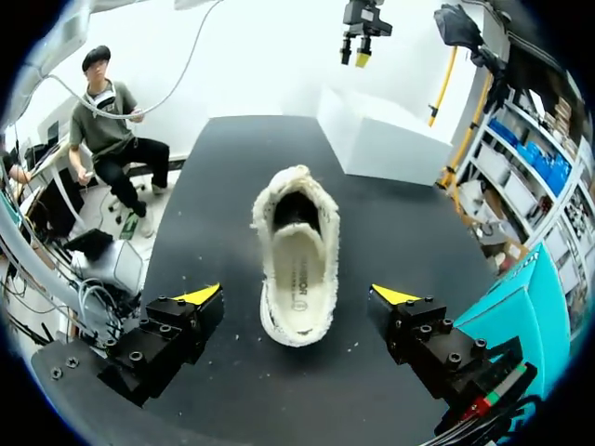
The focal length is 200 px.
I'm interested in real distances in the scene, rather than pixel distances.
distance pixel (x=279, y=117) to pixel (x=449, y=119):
194.2 centimetres
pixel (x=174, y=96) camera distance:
108.5 centimetres
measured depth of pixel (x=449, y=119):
140.1 centimetres
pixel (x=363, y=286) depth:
24.7 centimetres
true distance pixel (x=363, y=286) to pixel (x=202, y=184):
33.2 centimetres
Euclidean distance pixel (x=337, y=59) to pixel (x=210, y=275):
157.4 centimetres
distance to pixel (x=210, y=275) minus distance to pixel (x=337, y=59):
-84.8 centimetres
